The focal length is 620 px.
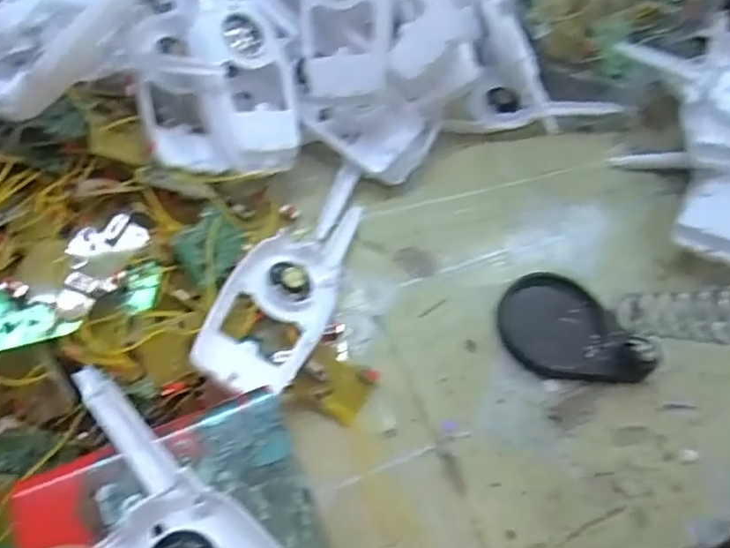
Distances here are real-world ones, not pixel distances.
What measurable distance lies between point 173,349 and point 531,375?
0.689 ft

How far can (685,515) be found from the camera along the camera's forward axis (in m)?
0.353

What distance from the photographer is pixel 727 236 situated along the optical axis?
1.296 feet

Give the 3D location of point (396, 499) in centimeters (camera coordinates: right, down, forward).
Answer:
(1.6, 12.0, 33.8)

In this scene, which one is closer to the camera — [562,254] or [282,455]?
[282,455]

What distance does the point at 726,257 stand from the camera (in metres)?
0.401

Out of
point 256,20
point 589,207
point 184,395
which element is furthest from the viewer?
point 589,207

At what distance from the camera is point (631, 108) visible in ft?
1.571

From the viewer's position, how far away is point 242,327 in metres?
0.347

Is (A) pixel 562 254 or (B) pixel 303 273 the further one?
(A) pixel 562 254

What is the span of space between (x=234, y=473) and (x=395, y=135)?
0.260 meters

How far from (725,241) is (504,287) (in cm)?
13.8

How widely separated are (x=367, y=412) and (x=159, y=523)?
0.491ft

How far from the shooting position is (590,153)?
1.573 feet

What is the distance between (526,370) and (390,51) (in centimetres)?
22.0

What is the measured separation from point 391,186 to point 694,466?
0.250 metres

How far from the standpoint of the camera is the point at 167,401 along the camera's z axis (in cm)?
31.9

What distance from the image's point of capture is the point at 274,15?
0.421m

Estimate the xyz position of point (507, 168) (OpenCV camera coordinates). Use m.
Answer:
(0.106, -0.079, 0.466)

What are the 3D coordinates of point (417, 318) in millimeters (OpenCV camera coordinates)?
(33, 27, 394)

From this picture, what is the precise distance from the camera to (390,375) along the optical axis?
0.375 metres

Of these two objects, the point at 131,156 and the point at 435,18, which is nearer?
the point at 131,156

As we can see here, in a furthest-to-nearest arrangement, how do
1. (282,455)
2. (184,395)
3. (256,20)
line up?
(256,20) → (184,395) → (282,455)
